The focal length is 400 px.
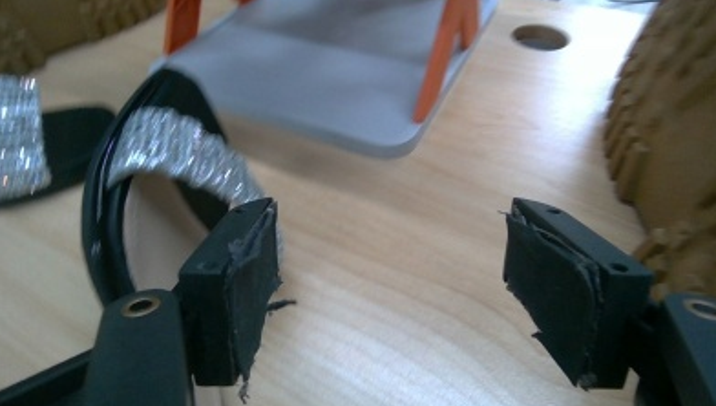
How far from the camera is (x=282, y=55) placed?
34.4cm

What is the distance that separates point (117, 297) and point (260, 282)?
0.077m

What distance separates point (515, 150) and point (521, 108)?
49mm

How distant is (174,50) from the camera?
1.146 ft

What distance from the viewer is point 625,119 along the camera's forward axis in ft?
0.786

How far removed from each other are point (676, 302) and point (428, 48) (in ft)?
1.026

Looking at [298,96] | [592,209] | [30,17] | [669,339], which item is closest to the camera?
[669,339]

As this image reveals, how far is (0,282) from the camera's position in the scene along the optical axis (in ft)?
0.712

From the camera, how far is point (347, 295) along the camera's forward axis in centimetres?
20.4

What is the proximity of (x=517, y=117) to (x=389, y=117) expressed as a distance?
0.310 feet

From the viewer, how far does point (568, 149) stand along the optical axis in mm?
266

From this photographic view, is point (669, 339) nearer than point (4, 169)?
Yes

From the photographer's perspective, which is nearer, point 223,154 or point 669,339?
point 669,339

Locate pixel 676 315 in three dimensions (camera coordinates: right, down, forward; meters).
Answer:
(0.050, 0.018, 0.062)

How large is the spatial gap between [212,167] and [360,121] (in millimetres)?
147

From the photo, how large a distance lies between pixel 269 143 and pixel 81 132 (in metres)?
0.133

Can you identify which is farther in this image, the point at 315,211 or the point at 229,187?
the point at 315,211

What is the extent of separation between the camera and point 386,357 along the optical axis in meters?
0.183

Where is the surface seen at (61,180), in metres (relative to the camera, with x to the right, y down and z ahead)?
(-0.193, -0.015, 0.256)

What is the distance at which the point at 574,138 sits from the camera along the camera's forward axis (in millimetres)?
273

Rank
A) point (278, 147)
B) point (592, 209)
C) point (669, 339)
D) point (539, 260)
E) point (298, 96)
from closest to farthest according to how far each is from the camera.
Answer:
point (669, 339), point (539, 260), point (592, 209), point (278, 147), point (298, 96)

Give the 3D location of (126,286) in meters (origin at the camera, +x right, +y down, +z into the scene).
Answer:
(-0.078, 0.028, 0.134)

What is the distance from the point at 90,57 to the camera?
1.227ft
